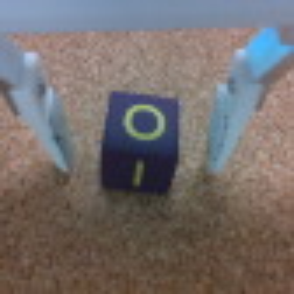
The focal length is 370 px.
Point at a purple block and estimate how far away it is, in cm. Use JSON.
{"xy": [141, 145], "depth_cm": 16.1}
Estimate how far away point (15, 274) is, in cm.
15.5
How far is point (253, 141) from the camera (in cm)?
21.5
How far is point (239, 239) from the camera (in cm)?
17.6
